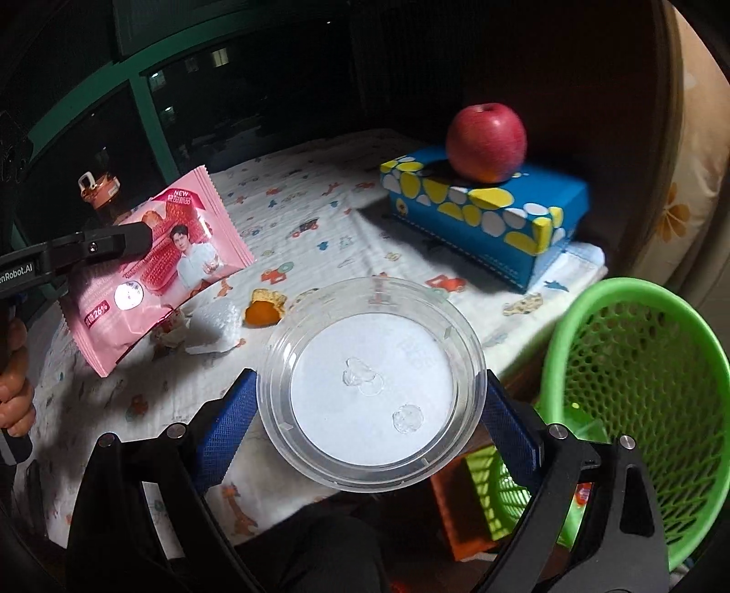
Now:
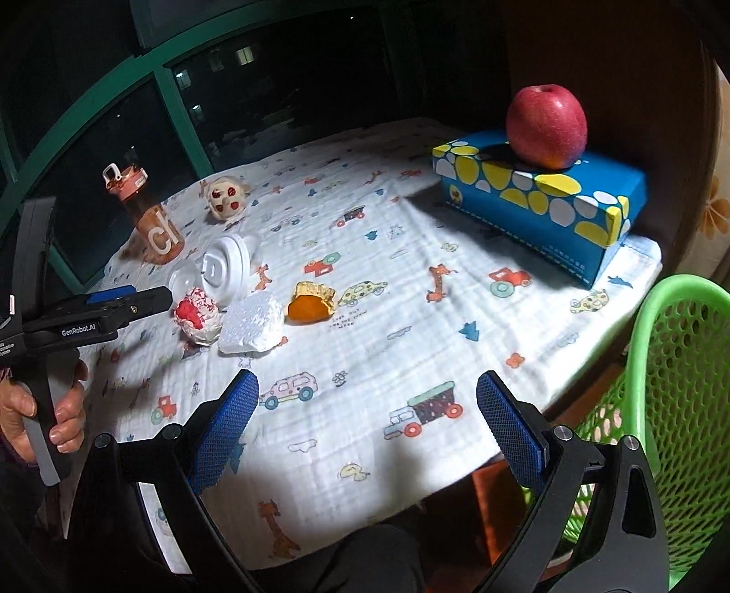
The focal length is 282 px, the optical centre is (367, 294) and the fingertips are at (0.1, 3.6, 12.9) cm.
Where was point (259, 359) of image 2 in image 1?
[220, 359]
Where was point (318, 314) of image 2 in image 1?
[271, 318]
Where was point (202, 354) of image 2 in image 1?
[170, 355]
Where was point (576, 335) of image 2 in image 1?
[504, 336]
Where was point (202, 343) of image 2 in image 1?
[170, 345]
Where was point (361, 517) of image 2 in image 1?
[308, 497]
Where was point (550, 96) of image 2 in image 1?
[489, 115]
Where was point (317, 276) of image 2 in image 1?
[272, 284]
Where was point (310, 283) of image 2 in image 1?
[265, 291]
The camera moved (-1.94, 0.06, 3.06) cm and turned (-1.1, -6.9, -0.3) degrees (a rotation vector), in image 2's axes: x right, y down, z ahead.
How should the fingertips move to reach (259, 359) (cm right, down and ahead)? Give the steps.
Match in image 1: (220, 359)
Lens distortion: too large to triangulate
Depth by eye ≈ 25.0 cm
Right of the camera ≈ -10.3 cm
Down from the camera ≈ 6.2 cm
Offset = (right, down, depth) - fingertips = (-10.3, 6.2, 25.0) - (0.1, 3.6, 12.9) = (-10.4, 2.6, 12.1) cm
Between the fingers? no
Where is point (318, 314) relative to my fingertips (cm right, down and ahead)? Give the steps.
Match in image 1: (271, 318)
Lens distortion: too large to triangulate
Depth by eye ≈ 25.7 cm
Right of the camera = (x - centre x) · depth / focal length = (318 - 367) · 25.7 / 282 = -4.5 cm
Down from the camera = (y - centre y) · depth / focal length = (314 - 294) · 25.7 / 282 = 1.8 cm
Offset = (right, down, depth) - fingertips = (-4.5, 1.8, 25.7) - (0.1, 3.6, 12.9) = (-4.6, -1.8, 12.8) cm
Between the fingers? no
